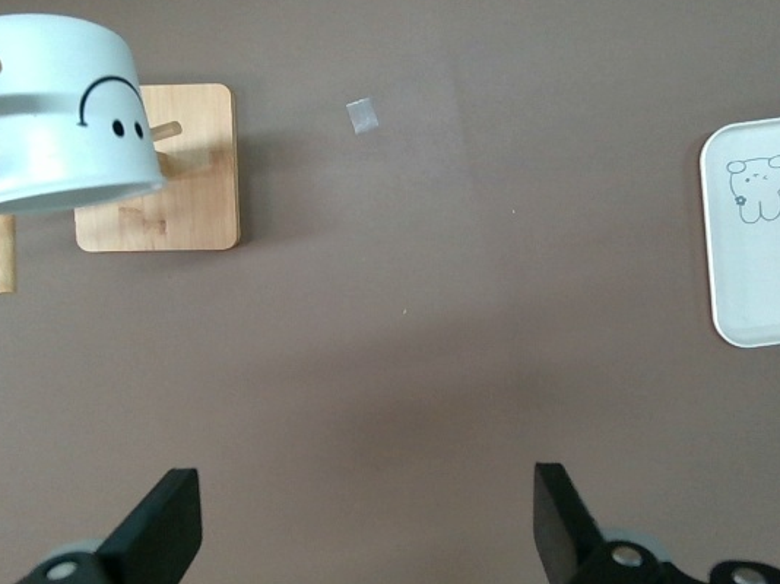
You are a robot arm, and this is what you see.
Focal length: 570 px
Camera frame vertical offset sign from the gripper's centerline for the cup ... Up.
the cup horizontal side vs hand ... Left.
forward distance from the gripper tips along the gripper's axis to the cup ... 5 in.
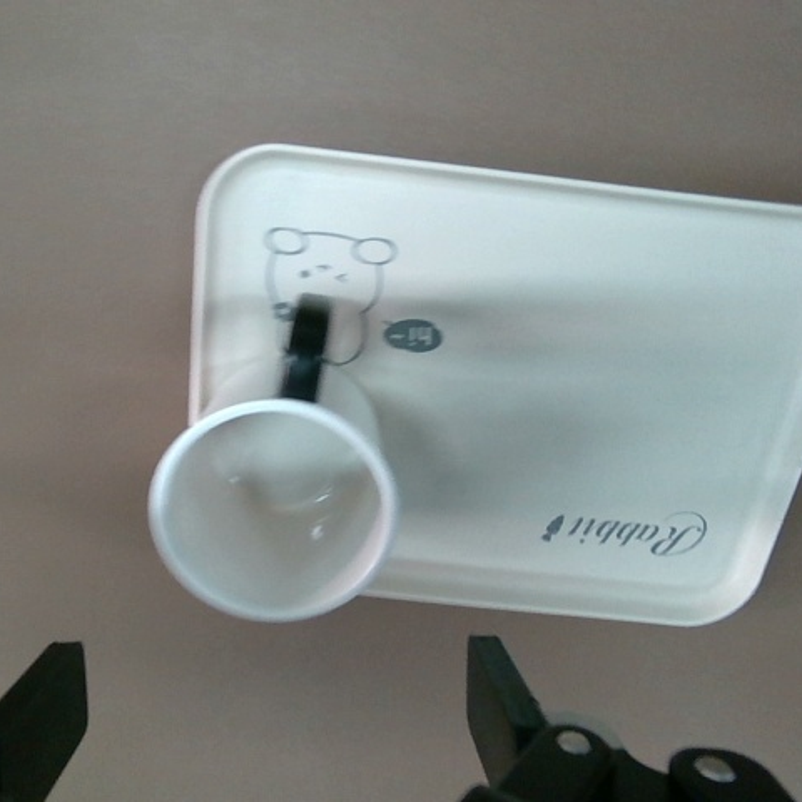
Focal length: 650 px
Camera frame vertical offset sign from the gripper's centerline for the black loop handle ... Up.
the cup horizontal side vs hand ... Left.
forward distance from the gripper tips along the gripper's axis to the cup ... 7 in.
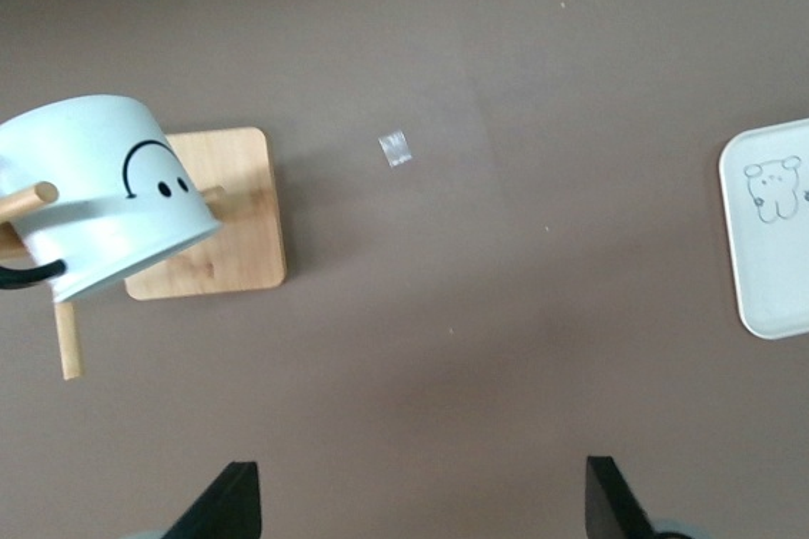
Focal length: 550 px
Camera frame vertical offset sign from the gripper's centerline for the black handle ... Up.
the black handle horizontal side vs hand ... Left.
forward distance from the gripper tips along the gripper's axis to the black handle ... 4 in.
